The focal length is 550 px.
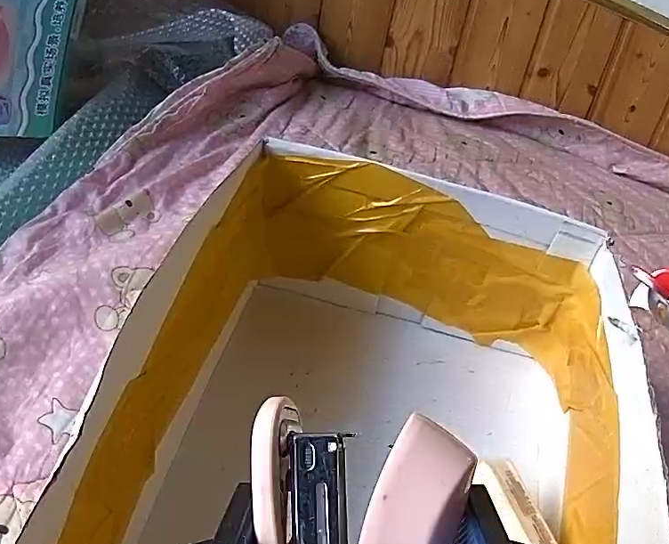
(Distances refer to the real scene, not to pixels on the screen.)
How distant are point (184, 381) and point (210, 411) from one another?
0.036 metres

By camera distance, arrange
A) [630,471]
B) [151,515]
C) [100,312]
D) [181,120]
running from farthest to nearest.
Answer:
[181,120], [100,312], [151,515], [630,471]

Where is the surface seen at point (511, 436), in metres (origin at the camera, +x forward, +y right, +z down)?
(0.331, 0.115, 0.105)

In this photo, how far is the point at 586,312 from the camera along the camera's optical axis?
0.312 metres

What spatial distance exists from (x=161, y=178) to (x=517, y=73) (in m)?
0.448

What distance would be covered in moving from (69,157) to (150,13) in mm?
207

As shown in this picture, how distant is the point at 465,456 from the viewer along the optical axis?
0.326 ft

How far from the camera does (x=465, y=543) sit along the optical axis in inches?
3.85

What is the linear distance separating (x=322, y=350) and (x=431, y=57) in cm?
46.7

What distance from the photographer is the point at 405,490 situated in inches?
3.69

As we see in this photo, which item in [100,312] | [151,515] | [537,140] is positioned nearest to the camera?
[151,515]

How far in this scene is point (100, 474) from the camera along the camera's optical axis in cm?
20.2

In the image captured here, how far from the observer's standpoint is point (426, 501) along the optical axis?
0.093 metres

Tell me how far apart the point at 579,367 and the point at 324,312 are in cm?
17.8

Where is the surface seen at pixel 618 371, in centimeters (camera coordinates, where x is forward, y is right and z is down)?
(24.5, 14.3, 4.6)

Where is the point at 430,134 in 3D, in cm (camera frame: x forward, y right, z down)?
(61.1, 10.8, -16.0)

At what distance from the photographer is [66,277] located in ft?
1.158

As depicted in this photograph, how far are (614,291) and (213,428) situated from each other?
0.244 meters

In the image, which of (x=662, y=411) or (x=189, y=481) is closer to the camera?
(x=189, y=481)

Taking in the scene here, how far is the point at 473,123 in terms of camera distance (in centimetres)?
65.3

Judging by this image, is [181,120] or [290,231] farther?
[181,120]

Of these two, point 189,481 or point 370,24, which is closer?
point 189,481

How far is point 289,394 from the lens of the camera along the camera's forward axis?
0.333m
